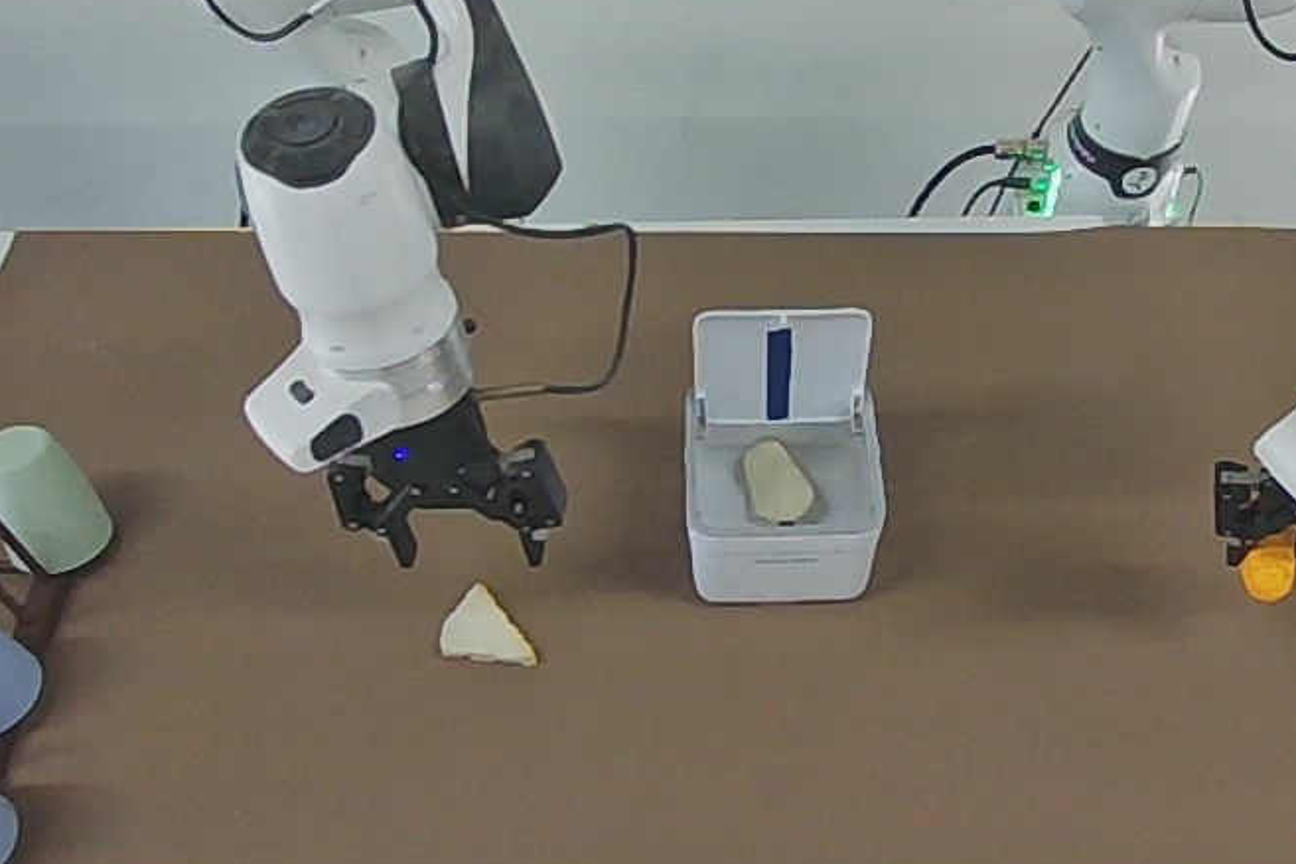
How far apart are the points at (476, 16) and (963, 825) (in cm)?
63.9
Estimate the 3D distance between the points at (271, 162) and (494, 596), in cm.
46.0
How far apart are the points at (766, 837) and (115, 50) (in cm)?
155.9
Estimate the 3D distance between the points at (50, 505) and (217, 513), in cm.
12.7
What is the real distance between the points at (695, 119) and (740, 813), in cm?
130.8
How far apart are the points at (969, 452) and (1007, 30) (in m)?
0.98
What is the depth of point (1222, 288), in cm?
120.3
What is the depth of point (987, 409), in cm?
111.3
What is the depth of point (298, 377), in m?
0.70
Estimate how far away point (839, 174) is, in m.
2.03
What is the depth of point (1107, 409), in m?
1.11
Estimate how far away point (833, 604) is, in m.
0.99
